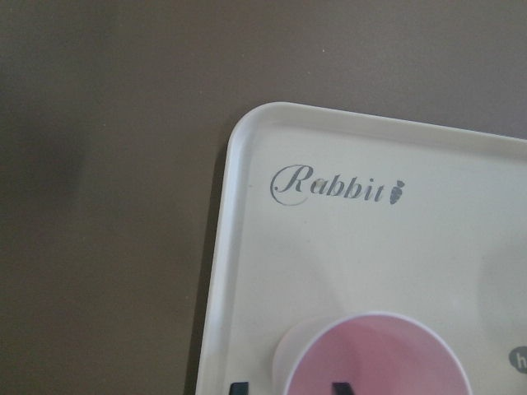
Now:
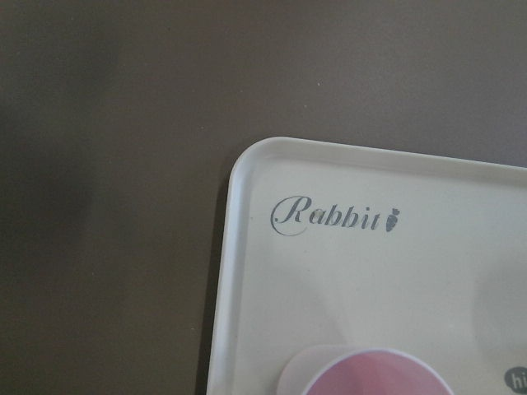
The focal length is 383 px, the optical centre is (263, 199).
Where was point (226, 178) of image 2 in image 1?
[224, 143]
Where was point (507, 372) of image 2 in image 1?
[512, 351]
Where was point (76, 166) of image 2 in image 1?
[69, 128]
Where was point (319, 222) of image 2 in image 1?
[320, 192]
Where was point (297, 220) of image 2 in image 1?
[298, 189]
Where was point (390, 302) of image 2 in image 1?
[392, 276]
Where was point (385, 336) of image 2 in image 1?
[386, 311]
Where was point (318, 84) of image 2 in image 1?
[322, 50]
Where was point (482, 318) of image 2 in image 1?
[487, 295]
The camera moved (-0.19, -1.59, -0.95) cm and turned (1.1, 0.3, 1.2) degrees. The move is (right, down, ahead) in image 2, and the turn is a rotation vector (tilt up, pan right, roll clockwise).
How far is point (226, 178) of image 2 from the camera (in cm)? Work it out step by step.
Match in image 1: (224, 143)
Lens distortion: small
Corrected for the turn = (224, 143) rotated by (-1.1, -0.3, -1.2) degrees = (221, 151)
Disparity in y = 151 − 178 = -27 px
Pixels from centre = 151 − 199 = -48 px
Depth = (focal length × move down − pixels from centre × move ahead) ÷ disparity = (383 × (-1.59) − (-48) × (-0.95)) ÷ (-27) = (-608.97 − 45.6) ÷ (-27) = -654.57 ÷ (-27) = 24.2 cm
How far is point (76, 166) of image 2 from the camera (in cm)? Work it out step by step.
Match in image 1: (69, 128)
Lens distortion: small
Corrected for the turn = (69, 128) rotated by (-1.1, -0.3, -1.2) degrees = (66, 139)
Disparity in y = 139 − 166 = -27 px
Pixels from centre = 139 − 199 = -60 px
Depth = (focal length × move down − pixels from centre × move ahead) ÷ disparity = (383 × (-1.59) − (-60) × (-0.95)) ÷ (-27) = (-608.97 − 57) ÷ (-27) = -665.97 ÷ (-27) = 24.7 cm
